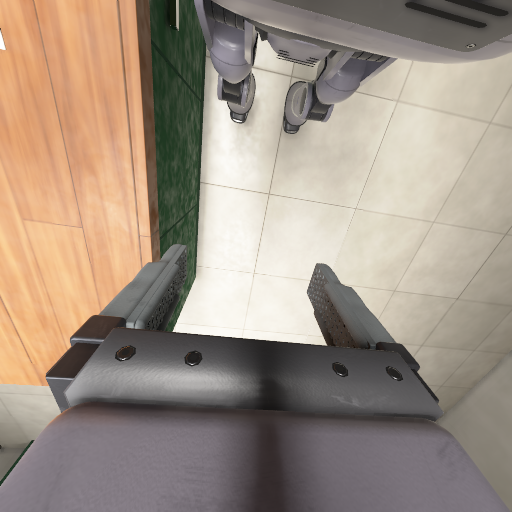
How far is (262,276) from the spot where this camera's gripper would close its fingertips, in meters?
1.430

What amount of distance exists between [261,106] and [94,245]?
106.6cm

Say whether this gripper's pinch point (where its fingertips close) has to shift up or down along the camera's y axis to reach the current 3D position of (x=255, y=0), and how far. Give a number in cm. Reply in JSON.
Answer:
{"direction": "up", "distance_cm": 22.1}

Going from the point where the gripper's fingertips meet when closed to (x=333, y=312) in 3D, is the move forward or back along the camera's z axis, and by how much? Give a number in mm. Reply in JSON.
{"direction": "back", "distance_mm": 36}

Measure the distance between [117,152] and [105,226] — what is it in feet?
0.623

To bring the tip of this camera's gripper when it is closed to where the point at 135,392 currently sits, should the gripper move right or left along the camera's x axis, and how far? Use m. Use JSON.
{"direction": "left", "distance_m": 0.024}

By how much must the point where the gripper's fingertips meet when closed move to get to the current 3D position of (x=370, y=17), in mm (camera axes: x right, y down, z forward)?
(93, -198, 4)

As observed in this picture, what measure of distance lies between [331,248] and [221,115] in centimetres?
110.6

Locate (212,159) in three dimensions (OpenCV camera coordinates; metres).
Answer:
(-0.259, -0.575, 1.198)

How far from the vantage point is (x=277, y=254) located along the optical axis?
1.494 m

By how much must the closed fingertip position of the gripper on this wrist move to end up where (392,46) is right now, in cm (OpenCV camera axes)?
(13.3, -21.0, 3.8)

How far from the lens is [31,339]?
0.685m

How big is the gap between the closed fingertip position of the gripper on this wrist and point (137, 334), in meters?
0.100

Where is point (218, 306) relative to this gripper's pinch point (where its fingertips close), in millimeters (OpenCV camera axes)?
(-311, 413, 1535)

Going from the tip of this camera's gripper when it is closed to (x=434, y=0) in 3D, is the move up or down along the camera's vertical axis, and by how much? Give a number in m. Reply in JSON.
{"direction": "up", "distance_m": 0.181}

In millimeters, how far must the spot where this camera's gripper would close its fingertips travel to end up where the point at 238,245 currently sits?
1306

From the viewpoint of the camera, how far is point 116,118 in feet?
1.387

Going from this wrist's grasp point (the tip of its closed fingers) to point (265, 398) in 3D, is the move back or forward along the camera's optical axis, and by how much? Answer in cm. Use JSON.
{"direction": "back", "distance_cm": 10.4}

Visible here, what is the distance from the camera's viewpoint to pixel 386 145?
120.1 cm

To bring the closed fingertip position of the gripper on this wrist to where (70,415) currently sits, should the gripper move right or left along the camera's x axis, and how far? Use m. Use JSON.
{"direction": "left", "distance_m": 0.033}
